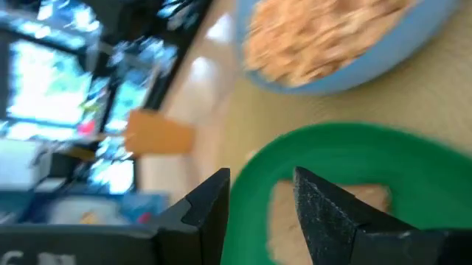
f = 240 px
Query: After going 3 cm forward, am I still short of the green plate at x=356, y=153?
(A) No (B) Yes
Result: B
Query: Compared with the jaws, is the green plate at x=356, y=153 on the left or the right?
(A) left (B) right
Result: B
